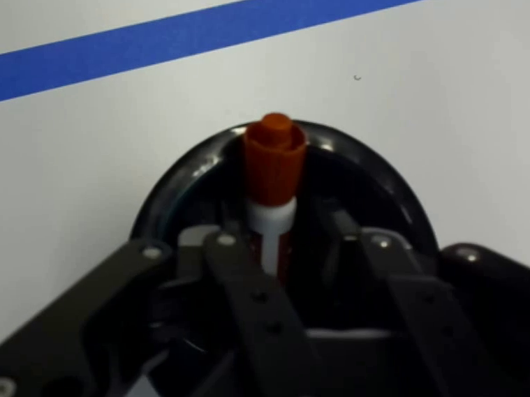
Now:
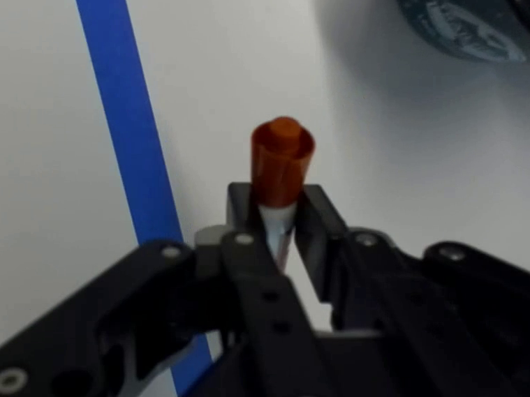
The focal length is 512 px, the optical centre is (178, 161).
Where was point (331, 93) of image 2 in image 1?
out of view
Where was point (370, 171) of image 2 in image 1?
out of view
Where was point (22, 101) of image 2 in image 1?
out of view
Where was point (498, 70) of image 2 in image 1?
hidden
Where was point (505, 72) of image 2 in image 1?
hidden
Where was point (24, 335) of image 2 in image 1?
on the gripper
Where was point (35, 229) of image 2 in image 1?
out of view
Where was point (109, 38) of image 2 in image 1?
out of view
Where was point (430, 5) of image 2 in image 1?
hidden
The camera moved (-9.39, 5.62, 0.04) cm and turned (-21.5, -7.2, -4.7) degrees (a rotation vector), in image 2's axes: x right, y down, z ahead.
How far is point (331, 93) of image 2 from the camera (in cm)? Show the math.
Same point in image 1: out of view, so can't triangulate
Depth by eye ≈ 25.4 cm
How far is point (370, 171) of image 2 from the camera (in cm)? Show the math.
Same point in image 1: out of view, so can't triangulate
Depth by eye ≈ 26.1 cm
